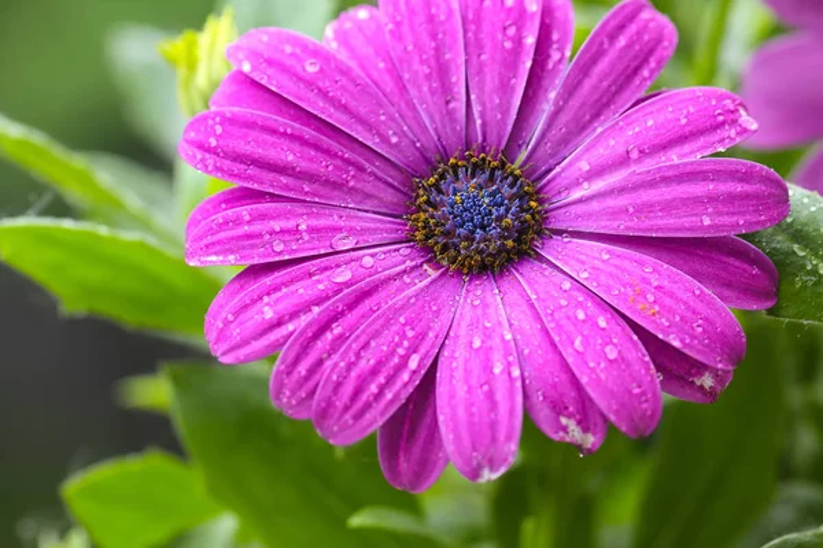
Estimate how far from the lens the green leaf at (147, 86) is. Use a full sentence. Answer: The green leaf at (147, 86) appears at a camera distance of 24.9 centimeters.
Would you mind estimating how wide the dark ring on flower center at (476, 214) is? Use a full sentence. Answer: The width of the dark ring on flower center at (476, 214) is 1.4 centimeters.
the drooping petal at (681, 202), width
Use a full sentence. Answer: A grasp on the drooping petal at (681, 202) requires a jaw opening of about 0.7 centimeters.
